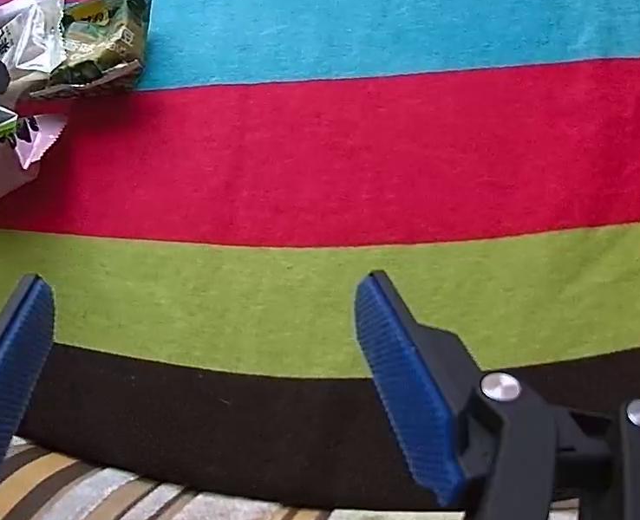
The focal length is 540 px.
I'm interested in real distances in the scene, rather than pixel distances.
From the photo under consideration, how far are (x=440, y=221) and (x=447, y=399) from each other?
0.328ft

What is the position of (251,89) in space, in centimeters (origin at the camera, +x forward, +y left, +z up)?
(20.2, 2.7, 6.7)

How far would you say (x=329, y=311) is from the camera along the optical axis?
17.2 centimetres

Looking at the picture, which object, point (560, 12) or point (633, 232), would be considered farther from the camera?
point (560, 12)

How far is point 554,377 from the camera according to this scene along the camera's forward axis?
0.15 m

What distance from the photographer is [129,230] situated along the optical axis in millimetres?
190

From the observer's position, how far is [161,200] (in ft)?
0.63

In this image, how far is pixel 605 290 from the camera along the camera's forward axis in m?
0.16

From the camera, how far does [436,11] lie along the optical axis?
0.659ft

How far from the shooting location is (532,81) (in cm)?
18.6

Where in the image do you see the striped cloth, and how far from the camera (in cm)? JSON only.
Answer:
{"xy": [382, 116], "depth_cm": 19.1}

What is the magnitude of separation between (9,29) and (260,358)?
0.20 m

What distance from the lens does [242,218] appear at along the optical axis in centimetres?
18.6

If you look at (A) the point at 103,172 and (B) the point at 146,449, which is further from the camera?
(A) the point at 103,172

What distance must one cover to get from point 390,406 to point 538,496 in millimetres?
41

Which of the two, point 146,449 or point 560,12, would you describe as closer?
point 146,449

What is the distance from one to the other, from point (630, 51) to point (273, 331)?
0.577 feet

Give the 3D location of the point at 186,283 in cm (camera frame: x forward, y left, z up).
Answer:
(18.1, 4.5, -0.9)
